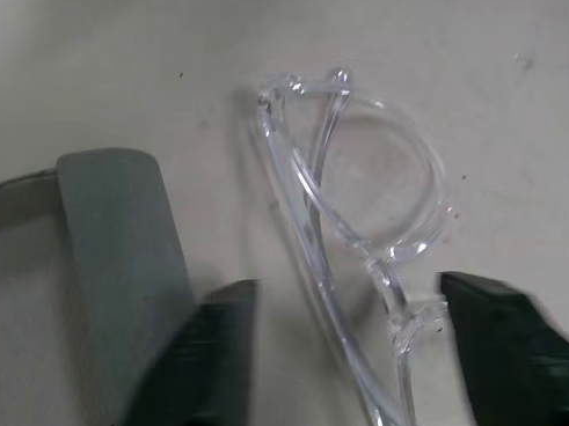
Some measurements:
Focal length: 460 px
> Estimate the distance between the camera and the surface at (379, 1). Answer in inches.
5.7 inches
> What is the distance between the camera and the surface at (73, 405) (inches)?
4.7 inches
> How far off is the surface at (333, 174) from whoever took this picture (inches)?
5.3 inches
> Depth to the surface at (211, 102), please. Answer in inches.
5.4 inches
> Guess how far the surface at (546, 210) is from the lens. Answer in inches.
5.1 inches
